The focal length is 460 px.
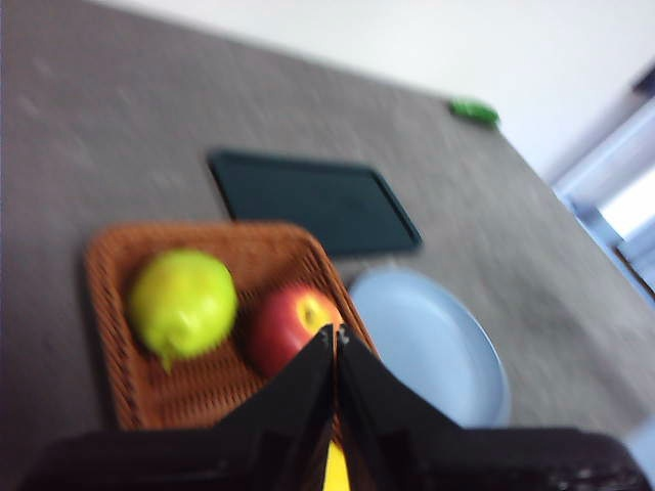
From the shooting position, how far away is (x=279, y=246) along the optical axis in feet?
1.373

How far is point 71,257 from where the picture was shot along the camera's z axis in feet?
1.206

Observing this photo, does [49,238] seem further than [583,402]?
No

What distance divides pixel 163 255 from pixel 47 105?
22.9 cm

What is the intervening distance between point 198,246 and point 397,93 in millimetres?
710

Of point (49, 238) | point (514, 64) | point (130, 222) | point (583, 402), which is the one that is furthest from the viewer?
point (514, 64)

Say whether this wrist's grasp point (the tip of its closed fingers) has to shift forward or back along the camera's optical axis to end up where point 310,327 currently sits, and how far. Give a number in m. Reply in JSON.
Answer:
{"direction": "forward", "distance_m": 0.208}

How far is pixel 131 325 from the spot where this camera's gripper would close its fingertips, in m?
0.220

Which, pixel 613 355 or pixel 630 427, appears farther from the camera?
pixel 613 355

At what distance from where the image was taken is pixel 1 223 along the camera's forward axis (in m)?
0.356

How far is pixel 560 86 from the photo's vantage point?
47.20 inches

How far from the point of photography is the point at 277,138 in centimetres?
62.0

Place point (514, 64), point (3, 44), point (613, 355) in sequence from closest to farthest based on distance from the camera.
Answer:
point (3, 44) → point (613, 355) → point (514, 64)

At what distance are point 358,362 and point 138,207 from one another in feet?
1.251

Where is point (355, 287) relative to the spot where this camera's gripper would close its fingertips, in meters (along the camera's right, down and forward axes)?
(0.022, 0.018, 0.363)

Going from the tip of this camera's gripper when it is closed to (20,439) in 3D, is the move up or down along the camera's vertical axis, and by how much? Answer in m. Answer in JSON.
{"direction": "down", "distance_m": 0.089}

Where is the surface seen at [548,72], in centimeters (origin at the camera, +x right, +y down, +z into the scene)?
(51.7, -42.4, 113.7)

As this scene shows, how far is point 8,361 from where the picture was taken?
0.987 feet

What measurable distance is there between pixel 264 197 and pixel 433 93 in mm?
677

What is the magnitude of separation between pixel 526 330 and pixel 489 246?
15.5 cm

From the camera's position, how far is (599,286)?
0.843 m

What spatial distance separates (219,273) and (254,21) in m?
0.571

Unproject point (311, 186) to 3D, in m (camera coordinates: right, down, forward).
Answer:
(-0.030, -0.075, 0.585)

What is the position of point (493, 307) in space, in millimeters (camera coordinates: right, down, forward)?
(214, 83, 629)

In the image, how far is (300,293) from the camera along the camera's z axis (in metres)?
0.353

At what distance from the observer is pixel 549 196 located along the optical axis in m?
1.014

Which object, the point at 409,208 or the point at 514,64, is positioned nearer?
the point at 409,208
